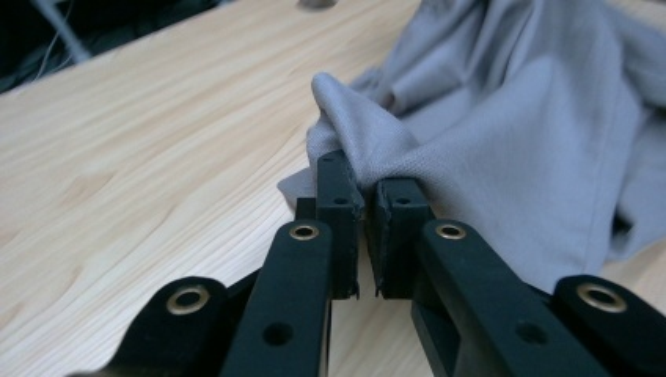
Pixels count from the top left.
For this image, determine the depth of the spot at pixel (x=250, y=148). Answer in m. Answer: The spot at pixel (x=250, y=148) sits 0.265 metres from the camera.
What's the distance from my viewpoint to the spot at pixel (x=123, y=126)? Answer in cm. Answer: The spot at pixel (x=123, y=126) appears at a camera distance of 28.8 centimetres.
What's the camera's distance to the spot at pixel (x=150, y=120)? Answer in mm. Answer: In this image, the depth of the spot at pixel (x=150, y=120) is roughly 292 millimetres.
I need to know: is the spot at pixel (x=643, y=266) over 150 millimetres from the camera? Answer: yes
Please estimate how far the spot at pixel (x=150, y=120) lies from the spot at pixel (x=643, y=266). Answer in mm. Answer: The distance from the spot at pixel (x=150, y=120) to the spot at pixel (x=643, y=266) is 364 millimetres.
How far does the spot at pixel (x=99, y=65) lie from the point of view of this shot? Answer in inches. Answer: From where the picture was taken, the spot at pixel (x=99, y=65) is about 13.8 inches away.
